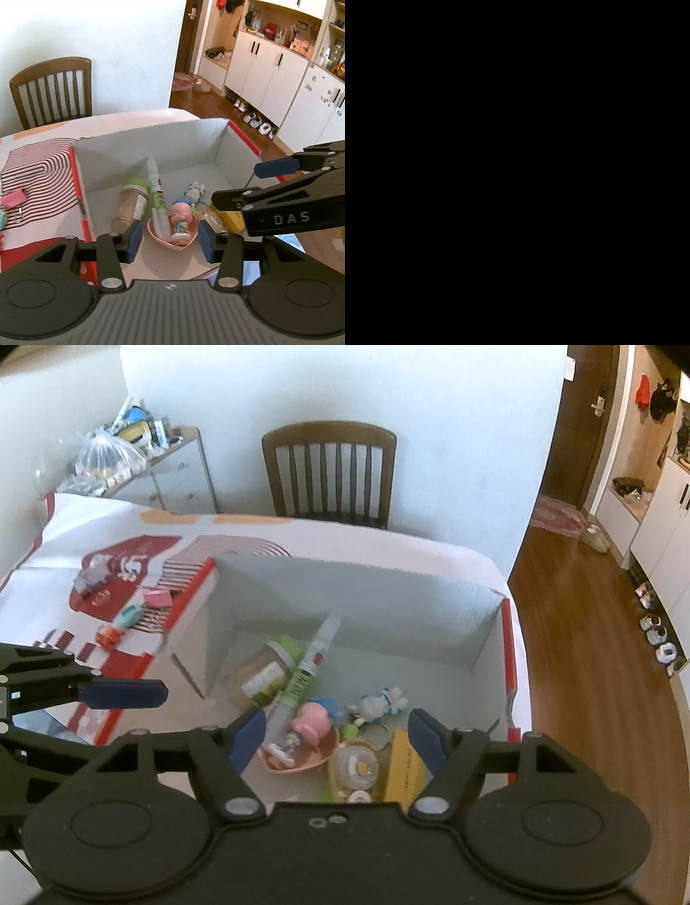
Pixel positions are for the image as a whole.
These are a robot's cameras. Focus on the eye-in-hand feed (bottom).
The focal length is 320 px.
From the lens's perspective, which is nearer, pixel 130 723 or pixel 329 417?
pixel 130 723

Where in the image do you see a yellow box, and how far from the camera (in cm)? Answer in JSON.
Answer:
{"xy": [406, 772], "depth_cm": 22.7}

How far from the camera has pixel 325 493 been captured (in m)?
1.09

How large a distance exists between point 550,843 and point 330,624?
27.5 centimetres

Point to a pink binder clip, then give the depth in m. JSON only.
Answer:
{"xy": [158, 598], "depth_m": 0.383}

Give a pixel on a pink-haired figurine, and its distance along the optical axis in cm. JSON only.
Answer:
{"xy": [309, 725], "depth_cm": 24.1}

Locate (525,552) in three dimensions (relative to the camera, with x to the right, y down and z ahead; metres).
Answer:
(1.144, -0.532, 1.676)

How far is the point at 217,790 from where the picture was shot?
60 millimetres

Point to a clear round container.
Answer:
(356, 770)

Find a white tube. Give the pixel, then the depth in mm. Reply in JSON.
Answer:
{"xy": [311, 663], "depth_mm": 279}

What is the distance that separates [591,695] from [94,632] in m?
1.65

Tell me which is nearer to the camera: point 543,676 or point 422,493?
point 422,493

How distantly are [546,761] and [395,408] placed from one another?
105.9 centimetres

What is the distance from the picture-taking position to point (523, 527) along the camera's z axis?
3.309ft

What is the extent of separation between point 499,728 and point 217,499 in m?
1.38

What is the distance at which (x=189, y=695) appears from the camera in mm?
278

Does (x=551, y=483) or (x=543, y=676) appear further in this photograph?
(x=551, y=483)

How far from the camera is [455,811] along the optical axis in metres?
0.05

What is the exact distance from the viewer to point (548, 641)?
1.27 metres

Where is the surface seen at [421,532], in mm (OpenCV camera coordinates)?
(310, -405, 1149)

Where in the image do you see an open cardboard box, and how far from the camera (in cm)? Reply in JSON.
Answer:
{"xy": [345, 595], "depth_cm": 28.9}

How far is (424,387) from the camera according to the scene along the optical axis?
72.4 centimetres

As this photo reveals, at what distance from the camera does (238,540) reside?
0.48 metres
